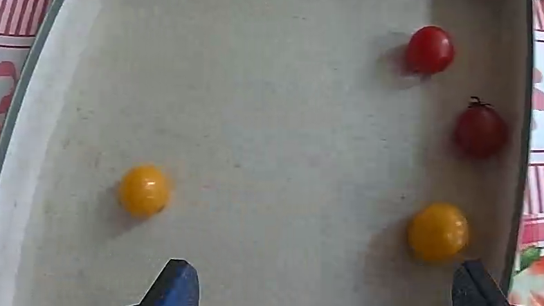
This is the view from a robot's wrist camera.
**how far apart the yellow tomato near (437, 231) and the dark red tomato near (430, 50)
Report lengths in cm.**
about 7.8 centimetres

**What's the range from the camera to the yellow tomato near (437, 231) (cm)?**
about 16.1 centimetres

**Verify: width of the dark red tomato near (430, 50) > 1 centimetre?**
yep

**Measure the width of the yellow tomato near (437, 231) from the image. Report lengths in cm.**
about 2.5 centimetres

